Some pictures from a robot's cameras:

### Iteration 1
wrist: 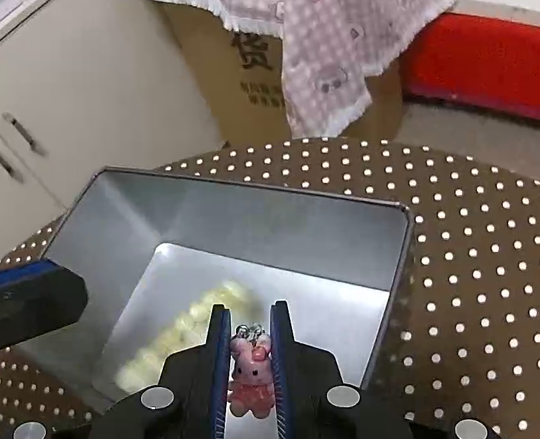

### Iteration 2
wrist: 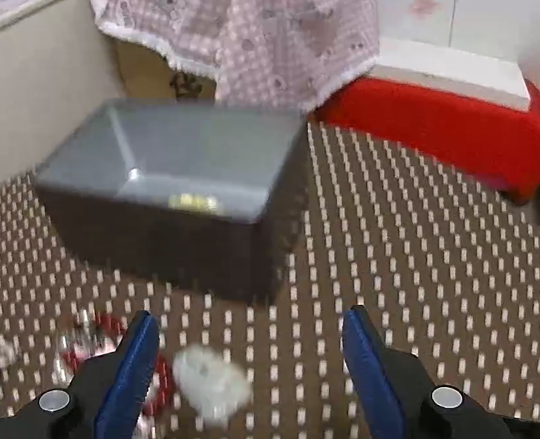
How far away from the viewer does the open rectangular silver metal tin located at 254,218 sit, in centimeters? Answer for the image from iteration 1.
16.4
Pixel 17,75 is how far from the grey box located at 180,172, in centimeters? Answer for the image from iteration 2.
74.7
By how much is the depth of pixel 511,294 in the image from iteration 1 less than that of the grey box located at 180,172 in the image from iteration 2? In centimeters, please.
14.0
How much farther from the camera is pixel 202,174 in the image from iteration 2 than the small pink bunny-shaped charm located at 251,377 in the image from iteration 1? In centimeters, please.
18.6
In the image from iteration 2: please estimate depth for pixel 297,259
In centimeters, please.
24.6
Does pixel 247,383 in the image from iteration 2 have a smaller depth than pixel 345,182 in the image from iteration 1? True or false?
True
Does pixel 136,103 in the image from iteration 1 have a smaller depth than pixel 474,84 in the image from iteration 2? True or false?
True
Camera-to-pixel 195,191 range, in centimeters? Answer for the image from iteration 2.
29.5
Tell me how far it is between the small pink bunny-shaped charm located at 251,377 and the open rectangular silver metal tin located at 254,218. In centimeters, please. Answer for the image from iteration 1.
7.0
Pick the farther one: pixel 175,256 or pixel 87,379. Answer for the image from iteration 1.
pixel 175,256
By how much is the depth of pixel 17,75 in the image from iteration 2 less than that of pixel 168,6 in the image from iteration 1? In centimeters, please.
11.6
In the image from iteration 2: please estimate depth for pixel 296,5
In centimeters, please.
88.3
